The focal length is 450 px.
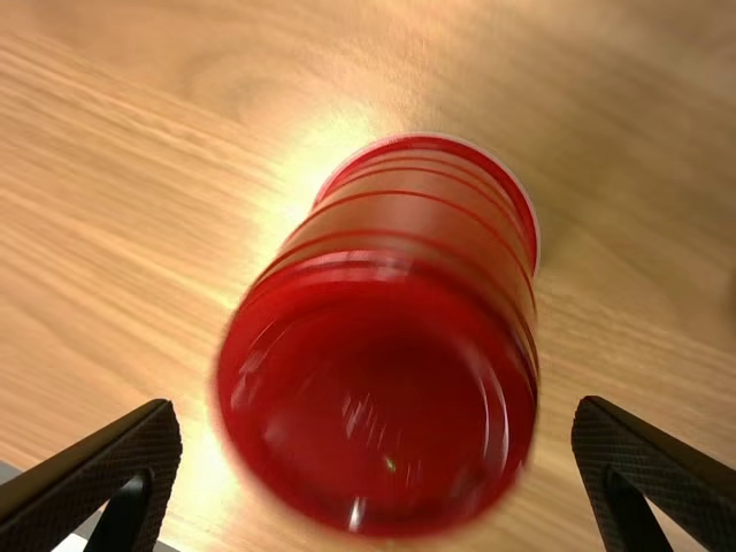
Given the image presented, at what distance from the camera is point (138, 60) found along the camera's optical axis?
0.590 feet

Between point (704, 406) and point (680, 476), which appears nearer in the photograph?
point (680, 476)

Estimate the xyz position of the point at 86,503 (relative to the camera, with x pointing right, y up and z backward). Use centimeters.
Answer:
(-3.9, -3.2, -6.1)

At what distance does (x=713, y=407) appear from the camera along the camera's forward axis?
0.19 metres

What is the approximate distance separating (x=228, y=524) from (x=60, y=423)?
0.376 feet

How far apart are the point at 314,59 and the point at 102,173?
110mm

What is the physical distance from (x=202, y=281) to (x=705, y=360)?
0.715 ft

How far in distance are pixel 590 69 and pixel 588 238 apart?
0.06 meters

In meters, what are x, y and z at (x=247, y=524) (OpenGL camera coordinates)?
(-0.072, -0.146, -0.260)

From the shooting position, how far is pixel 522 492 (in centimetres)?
21.7

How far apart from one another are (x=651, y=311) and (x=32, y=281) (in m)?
0.29

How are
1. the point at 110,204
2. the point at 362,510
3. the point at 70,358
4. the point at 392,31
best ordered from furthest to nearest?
1. the point at 70,358
2. the point at 110,204
3. the point at 392,31
4. the point at 362,510

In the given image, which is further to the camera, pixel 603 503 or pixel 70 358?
pixel 70 358

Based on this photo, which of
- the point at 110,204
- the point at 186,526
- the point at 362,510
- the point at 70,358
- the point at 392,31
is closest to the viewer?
the point at 362,510

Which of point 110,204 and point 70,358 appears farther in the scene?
point 70,358

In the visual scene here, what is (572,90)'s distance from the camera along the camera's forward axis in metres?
0.16

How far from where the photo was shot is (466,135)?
16.8cm

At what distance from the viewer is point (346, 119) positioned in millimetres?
173

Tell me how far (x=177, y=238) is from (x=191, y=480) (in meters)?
0.14

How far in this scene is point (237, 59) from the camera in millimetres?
173

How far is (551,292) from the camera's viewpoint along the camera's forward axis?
182 mm

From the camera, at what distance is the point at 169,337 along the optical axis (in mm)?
224

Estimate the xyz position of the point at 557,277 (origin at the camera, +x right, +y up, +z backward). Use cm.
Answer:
(7.4, -0.2, -17.9)
